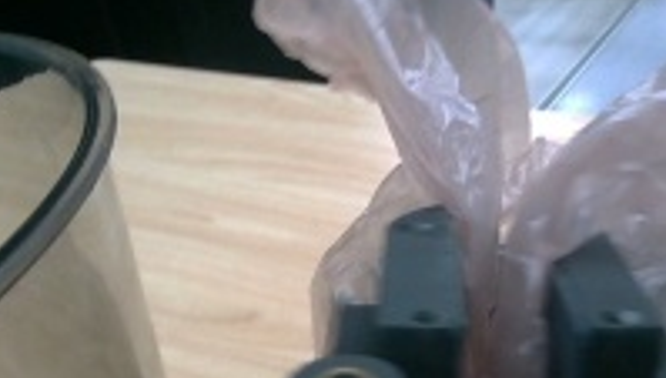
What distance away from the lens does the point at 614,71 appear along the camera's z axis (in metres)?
2.172

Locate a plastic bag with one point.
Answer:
[660, 175]

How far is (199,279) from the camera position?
0.355m

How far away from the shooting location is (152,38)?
157.4cm

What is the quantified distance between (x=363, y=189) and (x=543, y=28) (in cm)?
241.9

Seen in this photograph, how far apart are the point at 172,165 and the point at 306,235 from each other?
133 millimetres

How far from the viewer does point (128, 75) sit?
2.113 feet

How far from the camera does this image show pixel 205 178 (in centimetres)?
45.1

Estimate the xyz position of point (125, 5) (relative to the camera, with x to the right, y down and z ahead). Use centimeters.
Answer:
(-40.5, -36.6, 153.6)

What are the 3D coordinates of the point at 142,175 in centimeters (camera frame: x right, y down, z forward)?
(-11.4, -0.8, 46.5)

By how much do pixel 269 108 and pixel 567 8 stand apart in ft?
8.417

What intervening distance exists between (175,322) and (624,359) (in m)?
0.277

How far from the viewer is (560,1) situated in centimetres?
292.0

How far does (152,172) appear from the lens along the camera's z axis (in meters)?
0.470

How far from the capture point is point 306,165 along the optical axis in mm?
449
